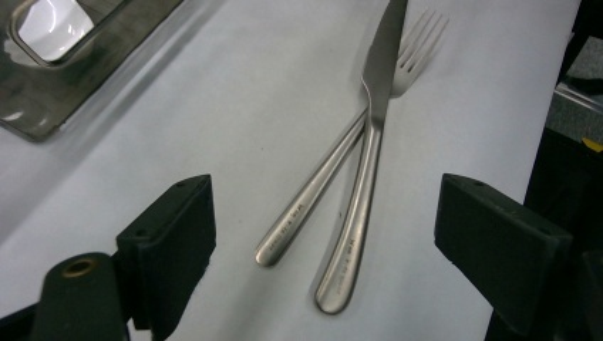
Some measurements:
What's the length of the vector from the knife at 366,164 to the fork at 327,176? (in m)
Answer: 0.024
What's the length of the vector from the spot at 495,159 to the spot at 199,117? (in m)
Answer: 0.189
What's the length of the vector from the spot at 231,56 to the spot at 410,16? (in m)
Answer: 0.138
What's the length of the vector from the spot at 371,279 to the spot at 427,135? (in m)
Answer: 0.098
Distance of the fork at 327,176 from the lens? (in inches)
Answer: 7.1
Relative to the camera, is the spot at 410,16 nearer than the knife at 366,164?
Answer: no
